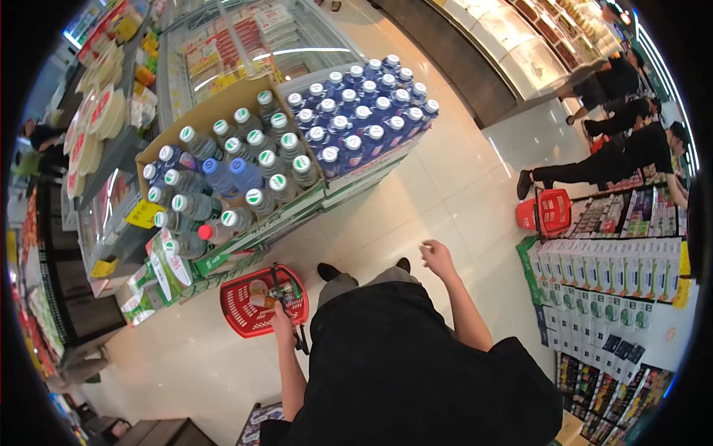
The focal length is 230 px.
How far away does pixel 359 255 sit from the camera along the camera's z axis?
4.677 ft

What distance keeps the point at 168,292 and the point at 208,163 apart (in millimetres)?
686

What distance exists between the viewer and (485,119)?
1.389m

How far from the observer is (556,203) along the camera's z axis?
1334 millimetres

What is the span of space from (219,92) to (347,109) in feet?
1.082

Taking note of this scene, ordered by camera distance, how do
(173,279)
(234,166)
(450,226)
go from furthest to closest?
(450,226)
(173,279)
(234,166)

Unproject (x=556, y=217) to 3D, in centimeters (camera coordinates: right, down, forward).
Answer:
(167.8, -8.3, 135.8)

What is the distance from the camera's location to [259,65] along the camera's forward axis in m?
0.832

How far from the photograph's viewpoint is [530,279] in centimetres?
145.1

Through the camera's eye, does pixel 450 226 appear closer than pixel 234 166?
No

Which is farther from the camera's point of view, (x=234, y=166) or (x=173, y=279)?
(x=173, y=279)

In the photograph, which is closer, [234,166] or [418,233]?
[234,166]

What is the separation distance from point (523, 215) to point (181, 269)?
211.0 cm

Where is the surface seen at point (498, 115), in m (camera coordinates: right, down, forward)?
(1.012, -0.790, 1.236)

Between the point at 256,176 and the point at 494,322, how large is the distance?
1938 millimetres

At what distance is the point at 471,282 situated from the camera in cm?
146.2

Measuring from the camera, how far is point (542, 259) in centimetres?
125.3

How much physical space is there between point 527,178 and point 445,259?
1605mm

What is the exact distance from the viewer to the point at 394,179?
1.494 metres

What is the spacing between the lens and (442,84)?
60.46 inches

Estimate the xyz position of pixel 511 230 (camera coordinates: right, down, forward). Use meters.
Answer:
(1.247, 0.028, 1.516)

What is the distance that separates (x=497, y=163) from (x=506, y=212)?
1.328 ft

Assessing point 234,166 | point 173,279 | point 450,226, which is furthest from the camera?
point 450,226
